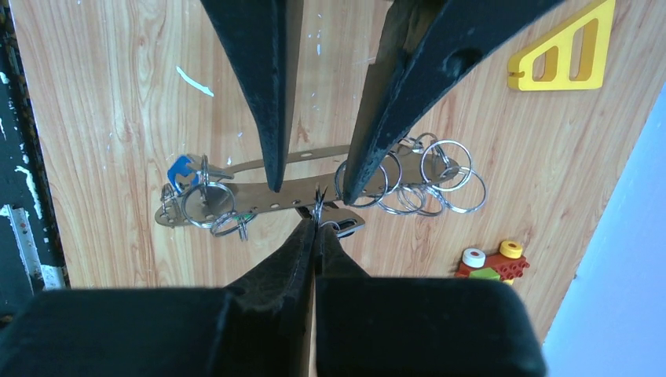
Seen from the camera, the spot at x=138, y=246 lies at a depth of 30.5 cm.
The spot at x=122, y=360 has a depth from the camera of 3.0 cm.
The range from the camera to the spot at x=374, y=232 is 39.0 cm.
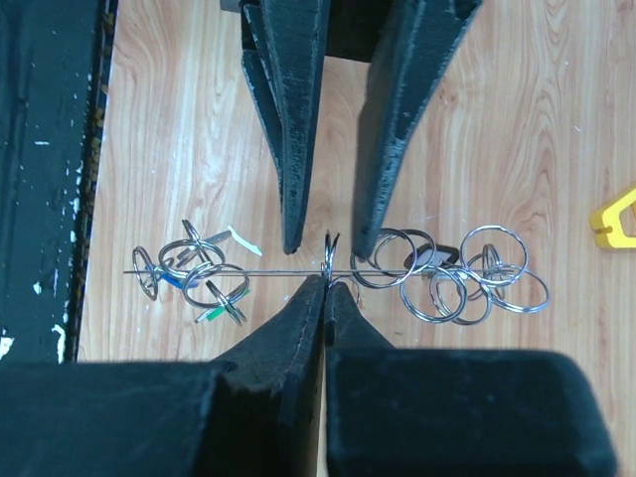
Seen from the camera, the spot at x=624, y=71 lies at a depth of 40.1 cm.
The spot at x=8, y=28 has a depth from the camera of 32.0 cm.
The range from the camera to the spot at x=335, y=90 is 35.6 cm.
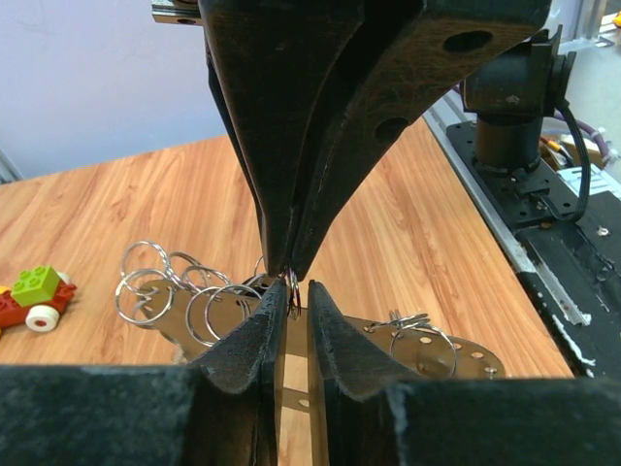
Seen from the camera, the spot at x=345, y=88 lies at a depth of 9.1 cm.
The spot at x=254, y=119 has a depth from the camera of 8.9 cm.
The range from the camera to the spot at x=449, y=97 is 61.1 cm.
